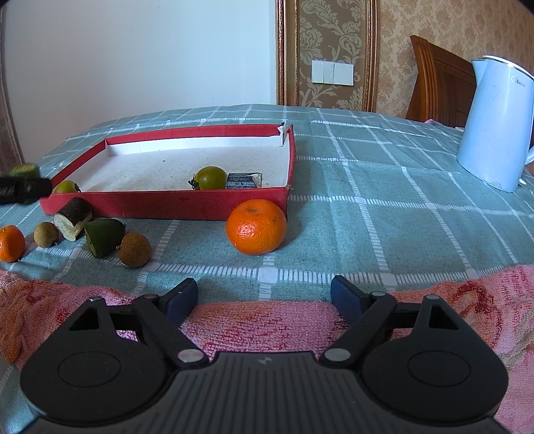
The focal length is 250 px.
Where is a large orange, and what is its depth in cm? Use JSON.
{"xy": [256, 226], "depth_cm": 17.3}
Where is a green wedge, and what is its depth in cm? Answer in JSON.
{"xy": [103, 236], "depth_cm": 17.8}
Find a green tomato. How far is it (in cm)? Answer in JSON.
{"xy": [210, 178], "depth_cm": 23.4}
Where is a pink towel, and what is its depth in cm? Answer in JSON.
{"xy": [267, 320], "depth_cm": 13.0}
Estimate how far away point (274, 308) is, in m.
0.14
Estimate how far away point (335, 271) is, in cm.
17.4
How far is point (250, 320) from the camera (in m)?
0.13
